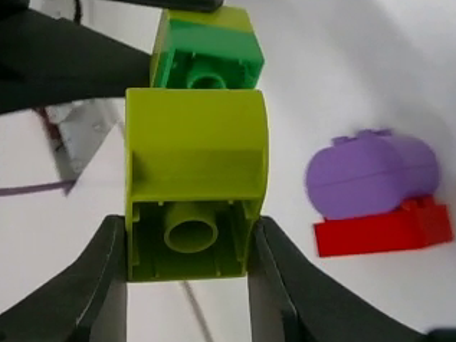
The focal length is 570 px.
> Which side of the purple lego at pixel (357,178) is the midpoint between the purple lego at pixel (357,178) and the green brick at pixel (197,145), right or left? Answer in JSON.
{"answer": "left"}
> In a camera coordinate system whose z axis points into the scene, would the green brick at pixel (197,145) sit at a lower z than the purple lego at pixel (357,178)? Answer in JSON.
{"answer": "yes"}
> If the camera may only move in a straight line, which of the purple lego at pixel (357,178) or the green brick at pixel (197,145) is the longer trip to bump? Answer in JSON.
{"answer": "the purple lego"}
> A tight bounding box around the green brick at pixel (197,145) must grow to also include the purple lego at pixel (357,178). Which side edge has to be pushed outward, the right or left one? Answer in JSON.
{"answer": "right"}
